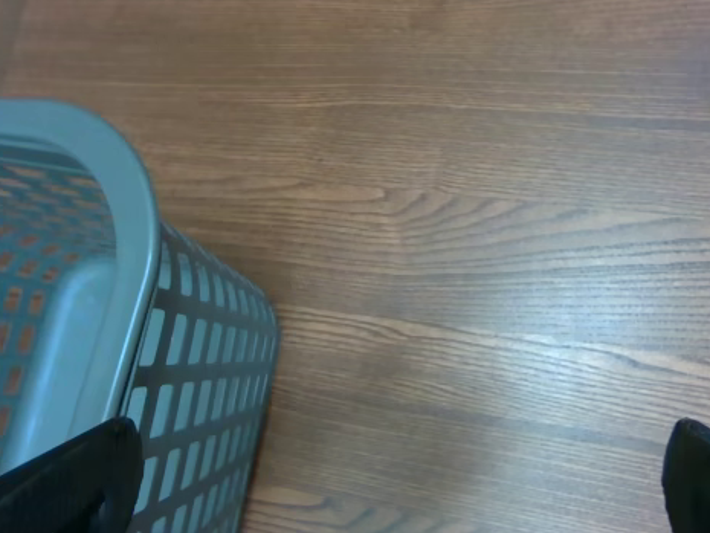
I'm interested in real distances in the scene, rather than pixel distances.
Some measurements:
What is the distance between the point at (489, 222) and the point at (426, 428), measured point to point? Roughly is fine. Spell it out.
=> one hundred ninety-four millimetres
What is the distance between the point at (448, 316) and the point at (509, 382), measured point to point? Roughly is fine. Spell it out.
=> seventy-eight millimetres
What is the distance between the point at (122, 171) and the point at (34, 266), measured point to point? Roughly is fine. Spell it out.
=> three hundred thirty-seven millimetres
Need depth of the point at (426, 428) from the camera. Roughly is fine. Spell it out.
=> four hundred twenty-eight millimetres
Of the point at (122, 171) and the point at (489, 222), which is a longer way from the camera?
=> the point at (489, 222)
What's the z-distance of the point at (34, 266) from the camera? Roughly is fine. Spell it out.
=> four hundred seventy-seven millimetres
